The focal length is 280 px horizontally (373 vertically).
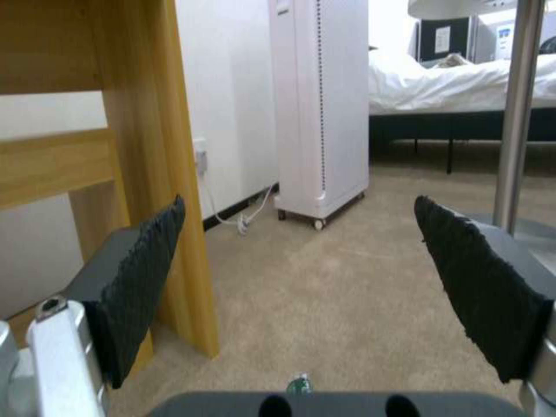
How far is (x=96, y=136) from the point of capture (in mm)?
615

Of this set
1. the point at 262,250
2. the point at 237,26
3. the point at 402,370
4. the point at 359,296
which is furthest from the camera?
the point at 237,26

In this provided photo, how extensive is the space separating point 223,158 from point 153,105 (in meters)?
0.956

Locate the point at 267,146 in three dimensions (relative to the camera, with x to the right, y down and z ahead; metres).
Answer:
(-0.077, -0.291, 1.883)

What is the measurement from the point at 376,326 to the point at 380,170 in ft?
5.266

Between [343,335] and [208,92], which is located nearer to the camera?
[343,335]

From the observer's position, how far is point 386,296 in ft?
2.910

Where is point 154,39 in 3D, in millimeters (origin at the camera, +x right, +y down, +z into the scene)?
(-267, -266, 596)

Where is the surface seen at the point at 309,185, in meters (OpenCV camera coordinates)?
(0.147, -0.070, 1.334)

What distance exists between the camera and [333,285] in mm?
970

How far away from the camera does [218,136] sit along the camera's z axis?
5.118ft

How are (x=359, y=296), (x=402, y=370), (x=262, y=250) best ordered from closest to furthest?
(x=402, y=370), (x=359, y=296), (x=262, y=250)

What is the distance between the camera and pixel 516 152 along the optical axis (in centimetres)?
84.3

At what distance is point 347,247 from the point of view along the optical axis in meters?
1.196

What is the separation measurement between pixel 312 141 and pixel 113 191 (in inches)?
33.06

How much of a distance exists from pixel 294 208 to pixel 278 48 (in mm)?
576

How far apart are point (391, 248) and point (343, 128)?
0.495m

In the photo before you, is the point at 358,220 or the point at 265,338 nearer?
the point at 265,338

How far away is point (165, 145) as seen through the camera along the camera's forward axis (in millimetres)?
654

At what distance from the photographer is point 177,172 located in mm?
648

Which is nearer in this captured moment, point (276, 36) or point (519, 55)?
point (519, 55)

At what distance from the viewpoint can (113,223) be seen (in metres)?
0.704

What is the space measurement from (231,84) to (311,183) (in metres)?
0.674
